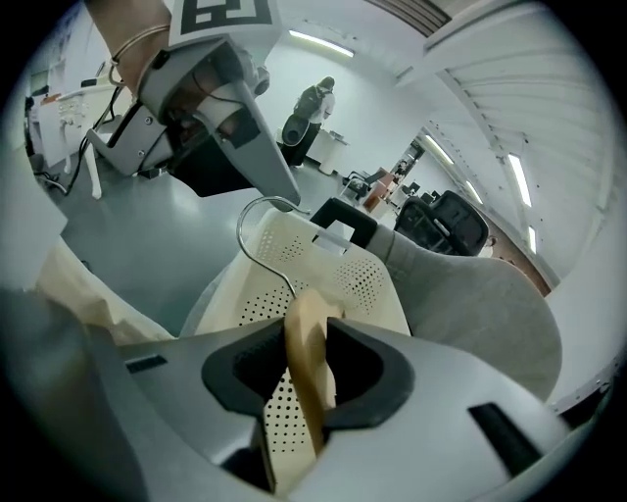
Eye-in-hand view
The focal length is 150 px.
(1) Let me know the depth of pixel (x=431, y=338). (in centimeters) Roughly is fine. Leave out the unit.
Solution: 22
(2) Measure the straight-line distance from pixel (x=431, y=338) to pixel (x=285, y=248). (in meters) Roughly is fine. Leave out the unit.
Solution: 0.35
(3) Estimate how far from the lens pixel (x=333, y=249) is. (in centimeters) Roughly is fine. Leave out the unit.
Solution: 28
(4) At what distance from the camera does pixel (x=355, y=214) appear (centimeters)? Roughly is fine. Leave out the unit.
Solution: 27
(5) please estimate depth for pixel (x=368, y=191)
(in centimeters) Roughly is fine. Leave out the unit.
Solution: 306
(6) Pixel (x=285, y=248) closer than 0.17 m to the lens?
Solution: No
